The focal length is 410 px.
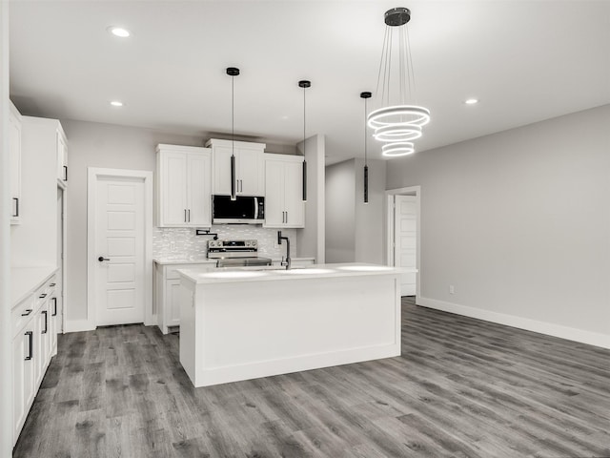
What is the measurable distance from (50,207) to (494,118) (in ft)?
17.0

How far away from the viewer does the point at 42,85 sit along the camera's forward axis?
4.08 metres

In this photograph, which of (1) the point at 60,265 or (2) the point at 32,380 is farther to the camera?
(1) the point at 60,265

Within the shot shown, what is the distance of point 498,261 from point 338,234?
3.14m

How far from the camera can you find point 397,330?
4.31 metres

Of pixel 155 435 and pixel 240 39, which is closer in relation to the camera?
pixel 155 435

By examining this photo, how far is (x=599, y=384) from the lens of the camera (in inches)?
137

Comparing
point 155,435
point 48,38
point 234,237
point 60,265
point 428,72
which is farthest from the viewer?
point 234,237

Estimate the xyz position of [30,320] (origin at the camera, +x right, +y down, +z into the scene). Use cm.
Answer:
(-190, 63, 286)

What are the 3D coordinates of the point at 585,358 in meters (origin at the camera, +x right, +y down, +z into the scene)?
(2.84, 1.31, 4.18)

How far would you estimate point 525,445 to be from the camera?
2.48m

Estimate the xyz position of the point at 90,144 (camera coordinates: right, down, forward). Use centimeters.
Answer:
(-281, -110, 539)

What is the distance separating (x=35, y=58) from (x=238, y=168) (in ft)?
9.21

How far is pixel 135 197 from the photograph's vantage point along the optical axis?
5.69 m

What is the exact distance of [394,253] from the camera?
7.96 meters

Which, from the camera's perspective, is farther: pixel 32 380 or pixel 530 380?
pixel 530 380

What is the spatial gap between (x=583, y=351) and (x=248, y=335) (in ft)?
11.8

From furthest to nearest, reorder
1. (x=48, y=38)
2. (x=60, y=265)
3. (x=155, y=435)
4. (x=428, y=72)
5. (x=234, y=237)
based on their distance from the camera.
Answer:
(x=234, y=237), (x=60, y=265), (x=428, y=72), (x=48, y=38), (x=155, y=435)

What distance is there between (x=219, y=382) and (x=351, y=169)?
17.4 feet

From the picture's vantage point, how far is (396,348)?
4.28 metres

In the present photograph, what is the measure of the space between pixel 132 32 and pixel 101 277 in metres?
3.56

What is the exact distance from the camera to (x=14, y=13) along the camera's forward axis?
2754 mm

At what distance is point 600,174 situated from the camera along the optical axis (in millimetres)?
4641
